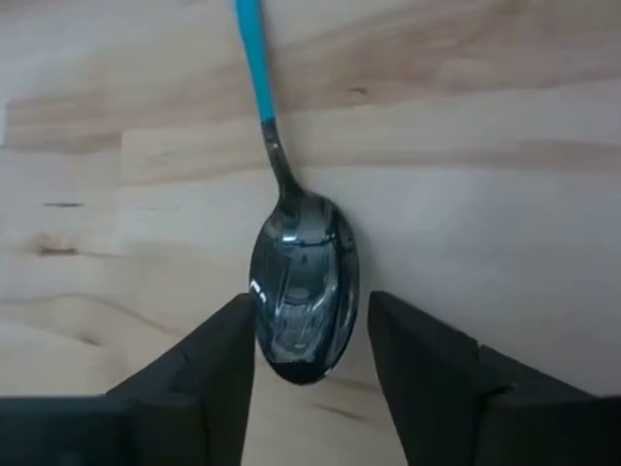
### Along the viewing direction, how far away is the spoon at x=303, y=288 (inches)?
4.3 inches

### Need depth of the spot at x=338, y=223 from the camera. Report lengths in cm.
11.6 centimetres

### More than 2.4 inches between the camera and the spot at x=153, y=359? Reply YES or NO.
YES

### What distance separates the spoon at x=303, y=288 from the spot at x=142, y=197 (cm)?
8.4 centimetres

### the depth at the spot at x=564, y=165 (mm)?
101 millimetres

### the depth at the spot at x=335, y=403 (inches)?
4.7 inches

